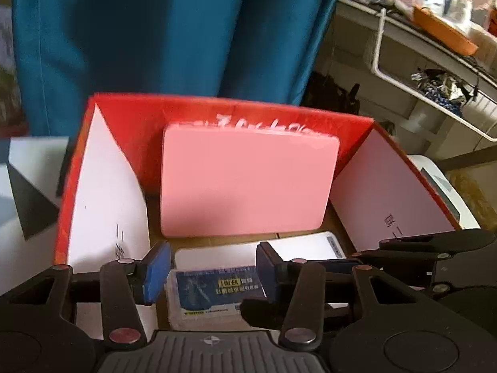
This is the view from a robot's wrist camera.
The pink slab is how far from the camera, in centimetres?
28.0 centimeters
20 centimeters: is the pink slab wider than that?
no
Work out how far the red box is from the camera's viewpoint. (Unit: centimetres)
27.6 centimeters
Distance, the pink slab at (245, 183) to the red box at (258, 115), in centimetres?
6.6 centimeters
